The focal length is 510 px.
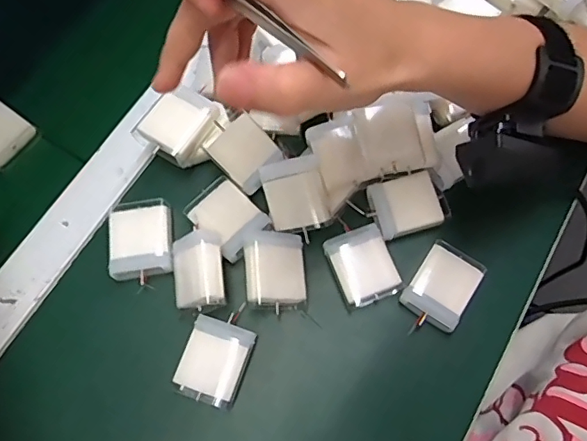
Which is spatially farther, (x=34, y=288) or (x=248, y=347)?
(x=34, y=288)

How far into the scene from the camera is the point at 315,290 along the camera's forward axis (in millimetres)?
365

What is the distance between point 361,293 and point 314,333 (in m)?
0.043

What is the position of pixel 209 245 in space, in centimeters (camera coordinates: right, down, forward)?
(-5.6, 1.7, 34.2)

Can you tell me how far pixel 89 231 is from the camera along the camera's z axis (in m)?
0.388

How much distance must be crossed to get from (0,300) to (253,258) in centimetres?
18.6

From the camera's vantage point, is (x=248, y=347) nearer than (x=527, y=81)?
No

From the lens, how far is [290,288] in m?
0.347

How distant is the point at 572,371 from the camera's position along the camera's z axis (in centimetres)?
28.4

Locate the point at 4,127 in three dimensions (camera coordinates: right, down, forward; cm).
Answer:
(-22.4, -7.2, 41.3)

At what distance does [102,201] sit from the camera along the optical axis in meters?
0.391

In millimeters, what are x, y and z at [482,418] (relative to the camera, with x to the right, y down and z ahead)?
(144, 151, 381)

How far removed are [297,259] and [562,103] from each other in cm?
19.6

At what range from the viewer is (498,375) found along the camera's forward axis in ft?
1.384

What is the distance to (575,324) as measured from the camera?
0.354 meters

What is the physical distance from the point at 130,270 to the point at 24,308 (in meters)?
0.081

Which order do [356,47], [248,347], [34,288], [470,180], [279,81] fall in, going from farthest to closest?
[34,288], [248,347], [470,180], [356,47], [279,81]

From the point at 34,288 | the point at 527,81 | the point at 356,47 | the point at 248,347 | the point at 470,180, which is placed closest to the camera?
the point at 356,47

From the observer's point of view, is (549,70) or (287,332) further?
(287,332)

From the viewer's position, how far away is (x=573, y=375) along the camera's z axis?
278mm

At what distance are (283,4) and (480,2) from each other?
10.08 inches

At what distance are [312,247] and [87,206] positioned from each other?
0.565 ft

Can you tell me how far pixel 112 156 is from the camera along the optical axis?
15.96 inches
